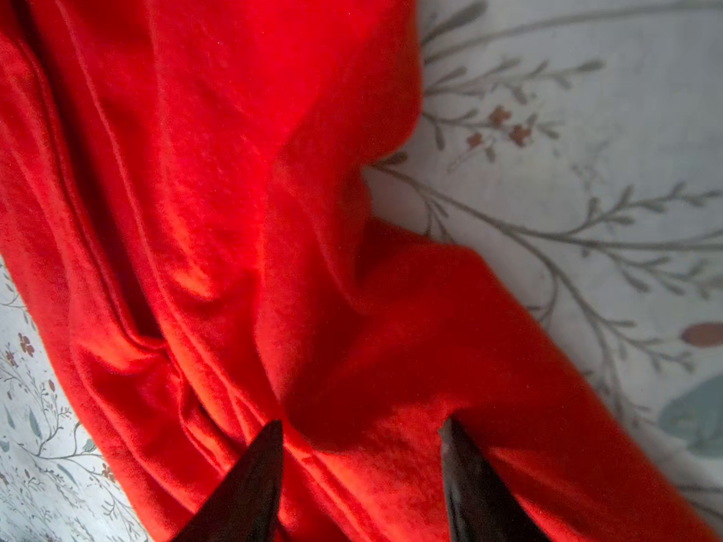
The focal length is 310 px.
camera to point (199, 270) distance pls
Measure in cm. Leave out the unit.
9.9
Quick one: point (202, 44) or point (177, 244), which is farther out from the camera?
point (177, 244)
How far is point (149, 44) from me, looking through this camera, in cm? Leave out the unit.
8.5
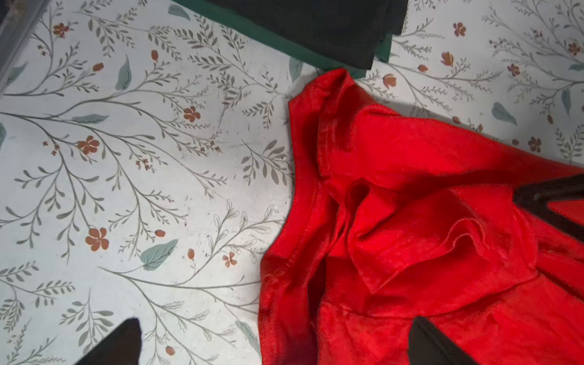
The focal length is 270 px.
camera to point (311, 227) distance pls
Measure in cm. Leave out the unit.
24.2
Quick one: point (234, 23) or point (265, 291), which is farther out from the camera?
point (234, 23)
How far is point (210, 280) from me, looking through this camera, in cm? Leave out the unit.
22.7
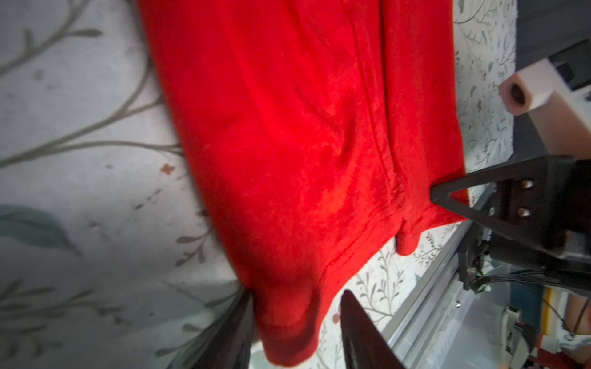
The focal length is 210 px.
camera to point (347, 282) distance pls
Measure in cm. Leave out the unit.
14.2
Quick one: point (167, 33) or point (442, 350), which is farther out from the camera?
point (442, 350)
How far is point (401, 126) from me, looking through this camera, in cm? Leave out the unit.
15.2
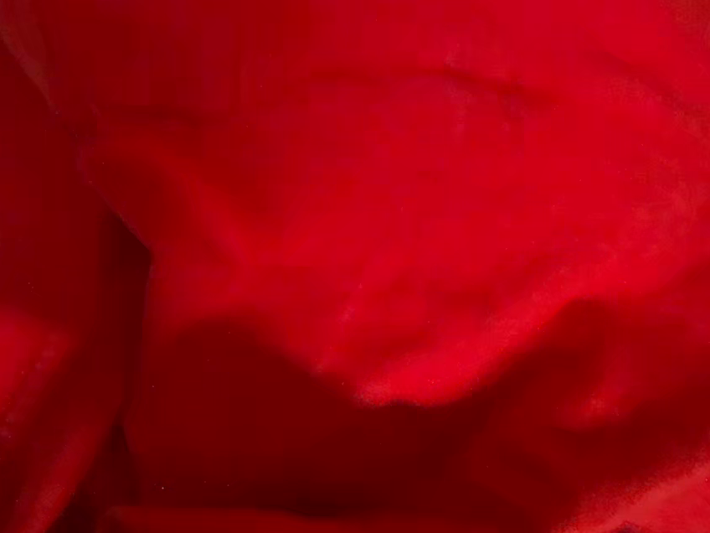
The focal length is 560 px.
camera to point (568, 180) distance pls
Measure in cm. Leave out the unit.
14.2
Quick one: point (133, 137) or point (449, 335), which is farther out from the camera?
point (449, 335)
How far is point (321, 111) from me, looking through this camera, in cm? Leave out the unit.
11.3
